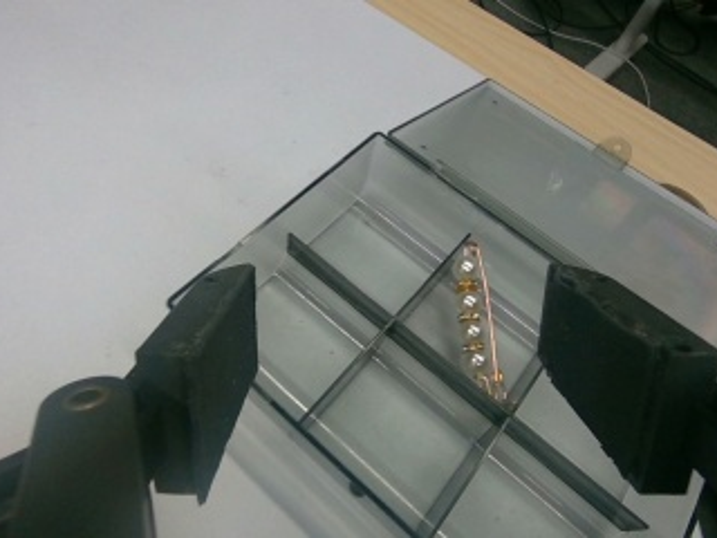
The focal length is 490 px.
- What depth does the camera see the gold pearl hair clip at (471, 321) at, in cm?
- 21.9 cm
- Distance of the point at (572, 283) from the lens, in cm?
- 8.9 cm
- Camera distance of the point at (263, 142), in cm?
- 27.2 cm
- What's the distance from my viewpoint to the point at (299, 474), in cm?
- 19.0 cm
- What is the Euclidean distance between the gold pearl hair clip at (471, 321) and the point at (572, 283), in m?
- 0.132 m
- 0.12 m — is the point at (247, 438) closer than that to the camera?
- no
